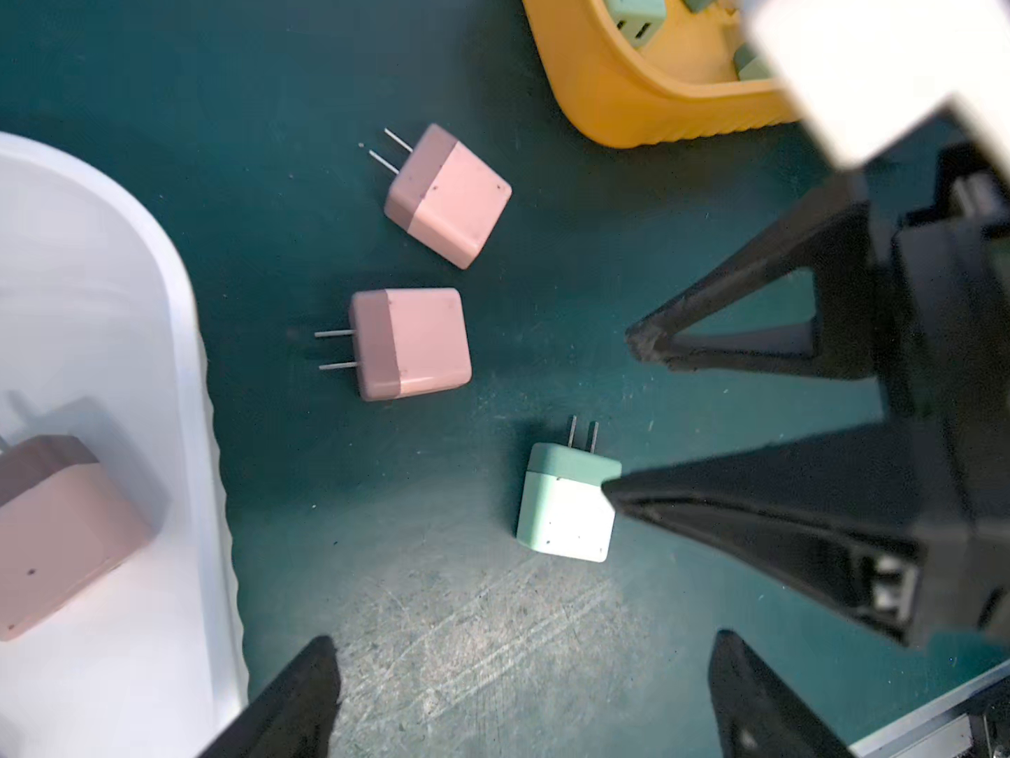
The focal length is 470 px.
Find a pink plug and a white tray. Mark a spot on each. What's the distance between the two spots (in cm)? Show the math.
Pink plug: at (446, 194), depth ≈ 20.2 cm
White tray: at (31, 310), depth ≈ 16.4 cm
Offset in the image plane ≈ 14.7 cm
Depth offset = 20.2 - 16.4 = 3.8 cm
Total distance = √(offset in the image plane² + depth offset²) = √(14.7² + 3.8²) = 15.2 cm
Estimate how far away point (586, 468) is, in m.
0.213
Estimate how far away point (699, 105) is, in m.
0.229
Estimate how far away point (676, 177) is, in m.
0.284
